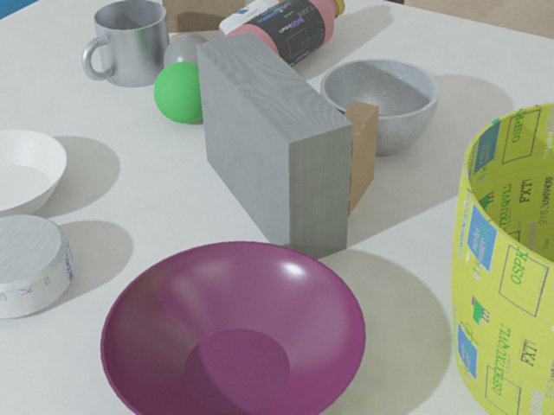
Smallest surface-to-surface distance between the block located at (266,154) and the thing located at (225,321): 2.2 centimetres
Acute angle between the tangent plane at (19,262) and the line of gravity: 90 degrees
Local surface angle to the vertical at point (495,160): 1 degree
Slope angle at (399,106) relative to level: 58 degrees
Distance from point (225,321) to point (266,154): 12.5 centimetres
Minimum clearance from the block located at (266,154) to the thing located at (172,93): 4.6 centimetres
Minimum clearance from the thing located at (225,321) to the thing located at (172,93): 21.2 centimetres
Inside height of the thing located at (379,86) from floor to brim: 5.0 centimetres
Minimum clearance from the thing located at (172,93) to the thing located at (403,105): 10.6 centimetres
